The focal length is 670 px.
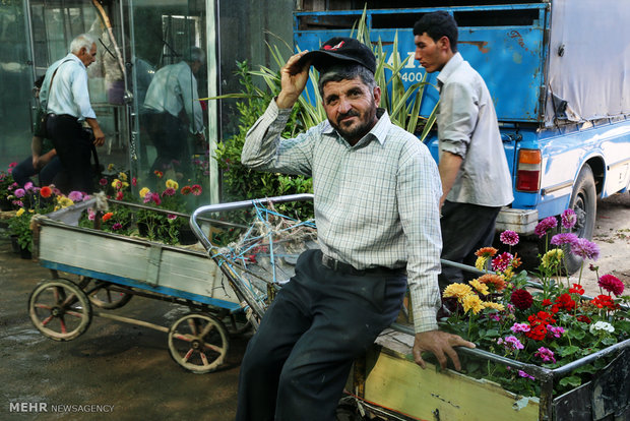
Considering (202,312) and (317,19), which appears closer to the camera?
(202,312)

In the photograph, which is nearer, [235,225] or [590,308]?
[590,308]

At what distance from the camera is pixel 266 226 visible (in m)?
3.66

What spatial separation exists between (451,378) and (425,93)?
3663mm

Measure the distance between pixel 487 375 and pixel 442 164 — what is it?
6.15ft

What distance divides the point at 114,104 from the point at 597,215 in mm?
6500

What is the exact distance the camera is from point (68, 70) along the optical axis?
265 inches

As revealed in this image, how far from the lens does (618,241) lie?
751cm

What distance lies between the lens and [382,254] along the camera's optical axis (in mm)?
2600

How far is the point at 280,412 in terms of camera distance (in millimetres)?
2516

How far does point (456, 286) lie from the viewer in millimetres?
2475

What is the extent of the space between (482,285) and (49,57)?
817cm

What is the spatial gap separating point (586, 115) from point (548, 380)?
4.83 meters

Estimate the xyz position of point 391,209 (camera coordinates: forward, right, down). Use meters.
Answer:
(2.59, 0.30, 0.00)

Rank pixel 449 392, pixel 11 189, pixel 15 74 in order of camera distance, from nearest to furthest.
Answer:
pixel 449 392 < pixel 11 189 < pixel 15 74

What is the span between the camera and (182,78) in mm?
6770

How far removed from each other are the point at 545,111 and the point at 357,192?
3.13m

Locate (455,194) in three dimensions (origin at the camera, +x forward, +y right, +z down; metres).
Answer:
(4.12, 0.86, -0.10)

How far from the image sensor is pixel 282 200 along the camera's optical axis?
145 inches

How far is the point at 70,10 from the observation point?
30.6ft

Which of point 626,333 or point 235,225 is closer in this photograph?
point 626,333

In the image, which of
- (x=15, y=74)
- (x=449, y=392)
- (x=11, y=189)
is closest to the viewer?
(x=449, y=392)

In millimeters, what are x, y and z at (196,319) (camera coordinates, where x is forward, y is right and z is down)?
(4250, -746, 688)
